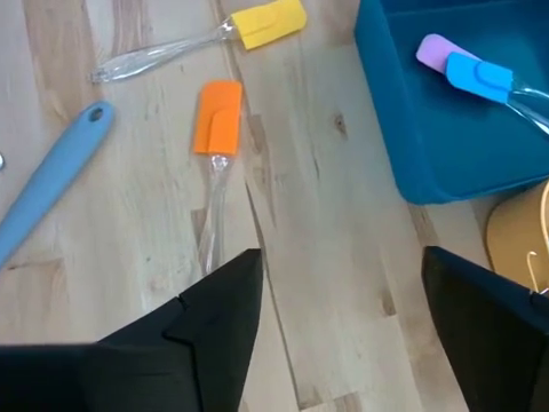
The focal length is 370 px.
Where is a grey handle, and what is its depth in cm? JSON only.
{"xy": [71, 152], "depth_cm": 25.3}
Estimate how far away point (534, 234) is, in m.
0.238
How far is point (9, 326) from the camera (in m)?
0.238
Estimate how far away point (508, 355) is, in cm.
6.9
